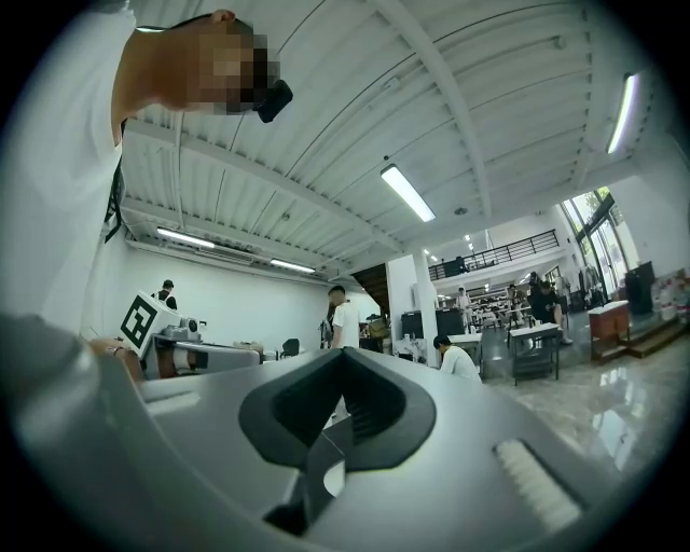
- I'd like the distance from the camera to pixel (345, 181). No need to be exact. Don't use digits.
- six feet
- Let me know the depth of pixel (377, 270). No need to be exact. Don't use digits.
- sixteen feet
- From the camera's point of view, is pixel (279, 284) or pixel (464, 321) farther away?
- pixel (279, 284)
- Under 9.1 feet from the camera, pixel (314, 246)?
- no
- Estimate how far from the lens pixel (222, 295) is. No need to be exact. Don't use digits.
- twelve feet
- How long would a straight line from pixel (345, 181) to pixel (377, 270) be? No need to be exact. Don't use digits.
- ten feet
- What distance separates pixel (429, 285) from pixel (464, 321)? No need to be exact. Don't use digits.
- three feet
- Camera-to-pixel (429, 285) range? No need to be exact. Don't use digits.
- ten feet
